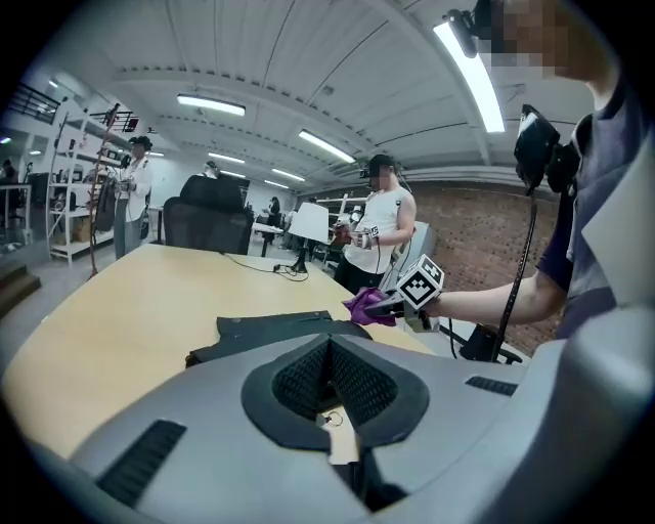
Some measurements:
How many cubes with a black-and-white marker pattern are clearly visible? One.
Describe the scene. A wide-angle view shows a large indoor workspace with a light wooden table, on which a dark folded garment and a lamp are resting. Several people stand around wearing headgear, and one on the right is holding a gripper device with a purple cloth. Shelving stands to the left, a brick wall is on the right, and long lights hang from the white ceiling.
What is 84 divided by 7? 12.
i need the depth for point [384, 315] Approximately 0.4 m.
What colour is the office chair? Black.
